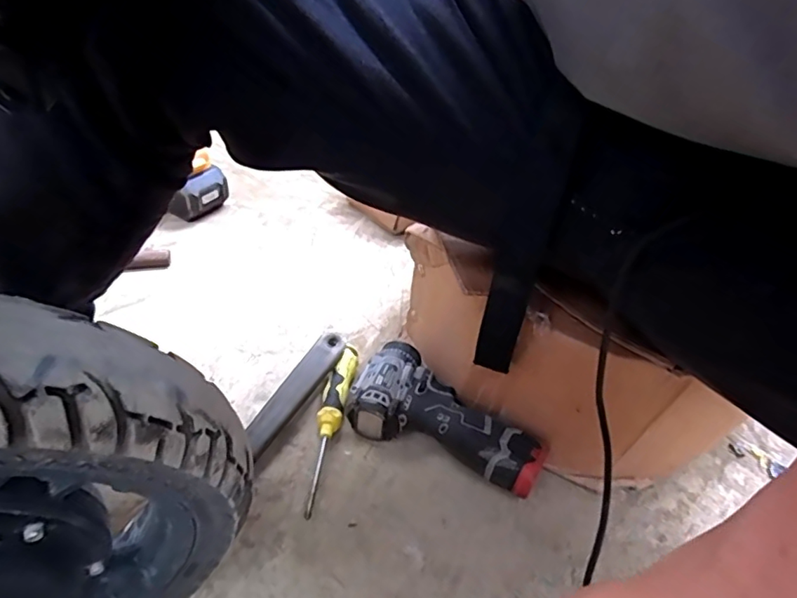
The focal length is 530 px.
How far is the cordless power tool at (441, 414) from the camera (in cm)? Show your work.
Edges: (358, 375), (542, 466)
True size across the view: about 21.1 cm
Apparent size = sqrt((542 - 358)^2 + (466 - 375)^2) = 205 px
Depth = focal length * true size / apparent size = 530 * 21.1 / 205 = 54.6 cm
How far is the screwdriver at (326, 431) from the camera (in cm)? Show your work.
Edges: (350, 345), (304, 516)
True size across the view: about 18.1 cm
Apparent size = sqrt((350 - 304)^2 + (516 - 345)^2) = 177 px
Depth = focal length * true size / apparent size = 530 * 18.1 / 177 = 54.2 cm
